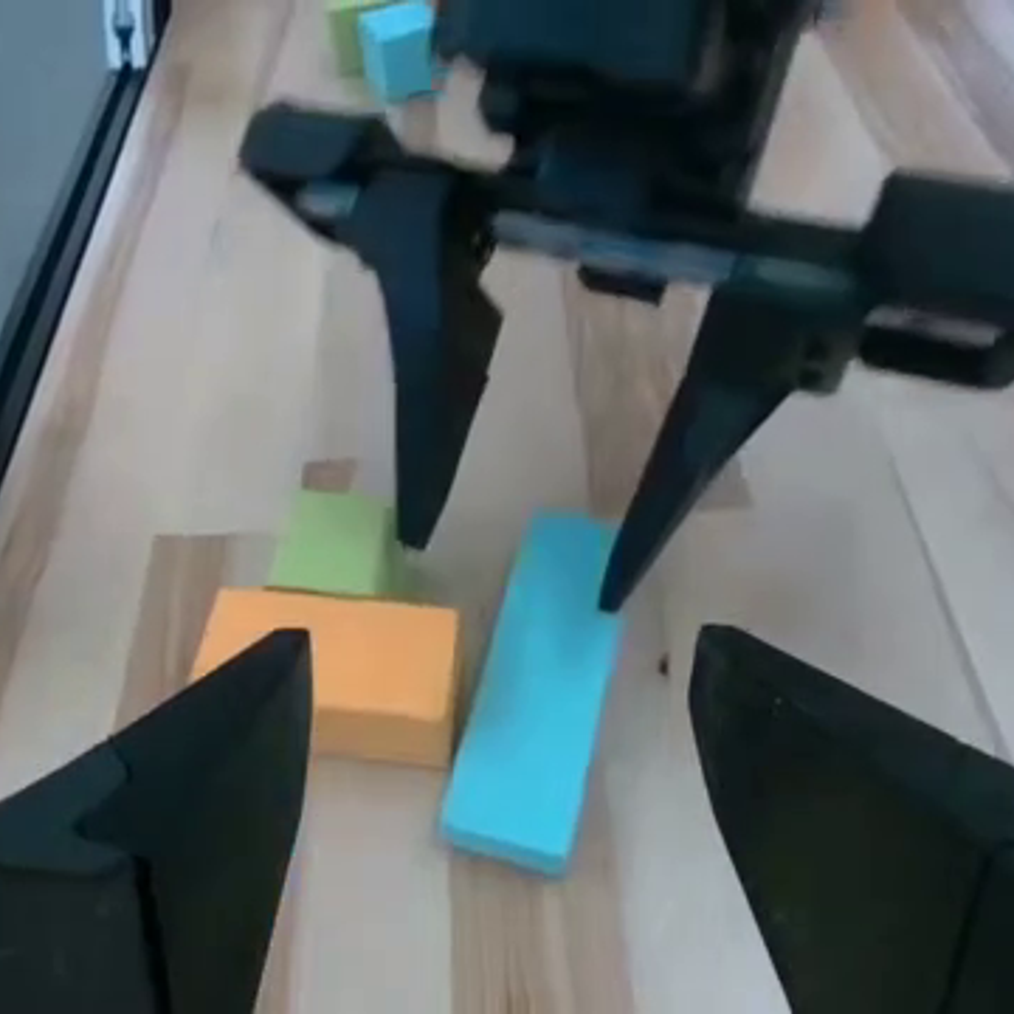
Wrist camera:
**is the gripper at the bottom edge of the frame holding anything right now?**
No, its jaws are open with nothing gripped between them.

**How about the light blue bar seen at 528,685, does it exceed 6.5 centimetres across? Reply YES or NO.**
NO

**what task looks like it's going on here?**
arranging colored blocks

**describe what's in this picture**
Two black grippers are over a wood surface with orange, green and blue blocks between them, and another green and blue block sit farther back.

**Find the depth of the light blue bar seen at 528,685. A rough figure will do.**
22 centimetres

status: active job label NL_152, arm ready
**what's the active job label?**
The active job label is NL_152.

